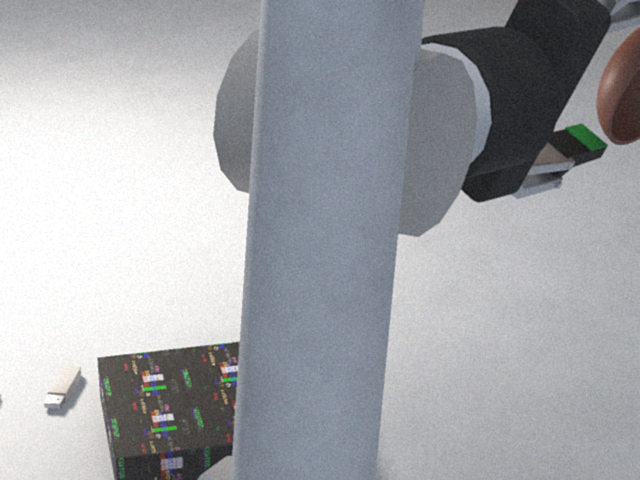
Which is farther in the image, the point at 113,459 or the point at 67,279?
the point at 67,279

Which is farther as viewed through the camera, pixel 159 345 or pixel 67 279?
pixel 67 279

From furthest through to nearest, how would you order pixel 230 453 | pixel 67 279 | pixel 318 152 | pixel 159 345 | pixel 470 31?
pixel 67 279
pixel 159 345
pixel 230 453
pixel 470 31
pixel 318 152

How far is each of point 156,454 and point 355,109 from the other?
16.29 inches

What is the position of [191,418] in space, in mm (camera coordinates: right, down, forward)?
(-84, 117, 1008)

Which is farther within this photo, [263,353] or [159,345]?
[159,345]

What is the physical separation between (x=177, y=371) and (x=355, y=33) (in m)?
0.499

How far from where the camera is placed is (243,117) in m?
0.715

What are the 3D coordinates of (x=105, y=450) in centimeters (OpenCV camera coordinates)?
(-14.4, 14.2, 103.9)

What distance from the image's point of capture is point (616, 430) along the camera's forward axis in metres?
1.056

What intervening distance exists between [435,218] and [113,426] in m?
0.355

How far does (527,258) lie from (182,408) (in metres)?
0.406

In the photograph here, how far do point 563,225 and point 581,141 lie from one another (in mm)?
456

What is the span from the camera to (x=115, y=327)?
47.33 inches

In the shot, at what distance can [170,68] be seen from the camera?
1795 millimetres

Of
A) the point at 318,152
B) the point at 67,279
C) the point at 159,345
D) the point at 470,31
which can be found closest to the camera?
the point at 318,152

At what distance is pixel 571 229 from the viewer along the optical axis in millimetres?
1364

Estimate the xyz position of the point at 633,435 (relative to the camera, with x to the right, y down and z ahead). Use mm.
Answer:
(213, 133, 1050)

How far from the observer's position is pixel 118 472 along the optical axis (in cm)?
97.0

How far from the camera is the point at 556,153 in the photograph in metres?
0.902

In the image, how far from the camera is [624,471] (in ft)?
3.311

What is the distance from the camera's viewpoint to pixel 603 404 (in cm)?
108.8

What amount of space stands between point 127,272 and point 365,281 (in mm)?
670
